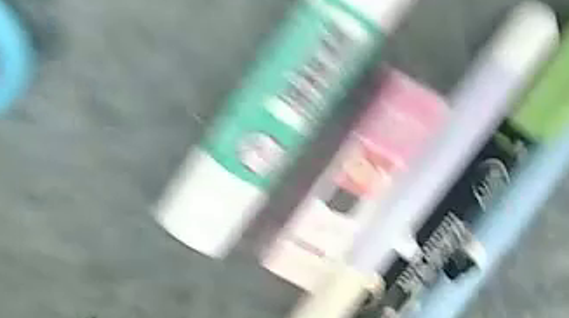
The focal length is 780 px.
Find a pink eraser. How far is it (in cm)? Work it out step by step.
Pixel: (364, 165)
Opposite edges: (285, 280), (422, 85)
Apparent size = √((422 − 285)² + (280 − 85)²) = 238 px
Physical size ≈ 6.0 cm
Distance = focal length × physical size ÷ apparent size = 780 × 6.0 ÷ 238 = 19.7 cm
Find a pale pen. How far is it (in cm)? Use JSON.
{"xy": [411, 209], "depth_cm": 20.3}
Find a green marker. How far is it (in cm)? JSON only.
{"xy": [533, 115], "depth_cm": 19.8}
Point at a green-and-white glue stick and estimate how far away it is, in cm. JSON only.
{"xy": [287, 98], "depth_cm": 18.9}
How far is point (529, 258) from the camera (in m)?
0.223
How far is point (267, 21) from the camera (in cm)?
19.6
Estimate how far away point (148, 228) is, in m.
0.215
